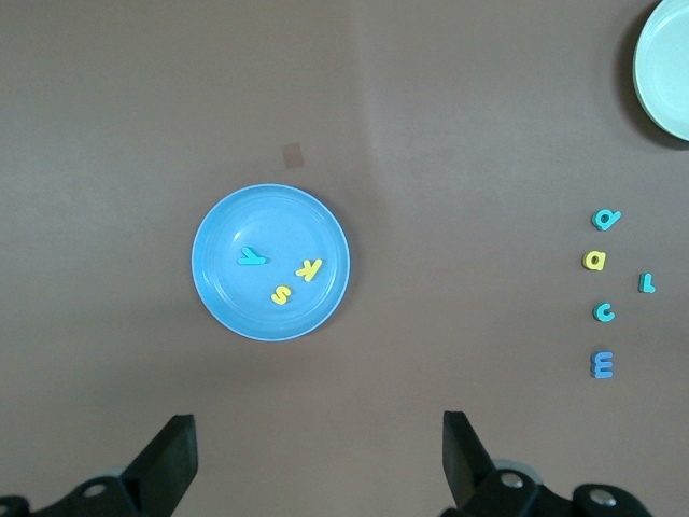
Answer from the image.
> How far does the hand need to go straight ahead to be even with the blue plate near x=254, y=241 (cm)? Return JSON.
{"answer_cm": 37.9}
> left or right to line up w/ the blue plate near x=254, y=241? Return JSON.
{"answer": "left"}
